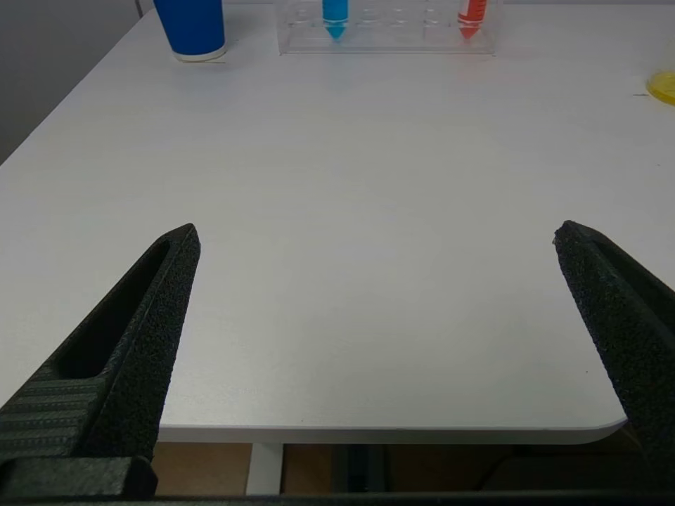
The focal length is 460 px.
<question>Need the camera-distance difference: pixel (645,77) minus pixel (86,397).</question>
<answer>0.384 metres</answer>
<question>Need the camera-distance difference: pixel (629,169) minus pixel (359,336).</question>
<answer>0.098 metres</answer>
<question>Need the camera-distance difference: pixel (98,193) minus pixel (576,256).</question>
<answer>0.229 metres</answer>
<question>Can you measure pixel (359,336) to pixel (98,193)?</question>
<answer>0.228 metres</answer>
